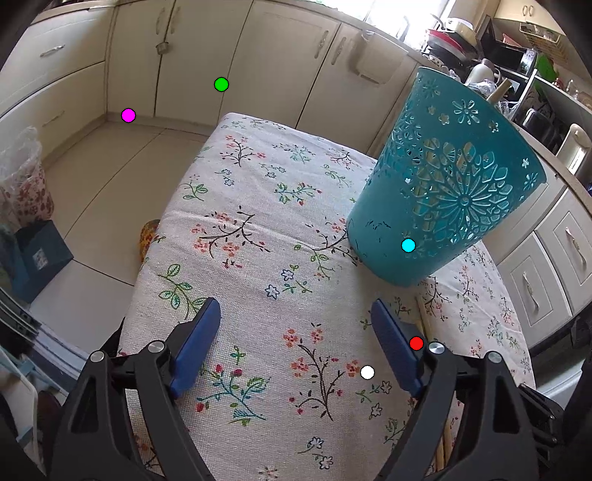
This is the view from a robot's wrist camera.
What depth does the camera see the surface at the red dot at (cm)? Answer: 7.4
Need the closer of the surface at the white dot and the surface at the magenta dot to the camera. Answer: surface at the white dot
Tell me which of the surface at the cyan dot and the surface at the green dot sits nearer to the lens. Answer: surface at the cyan dot
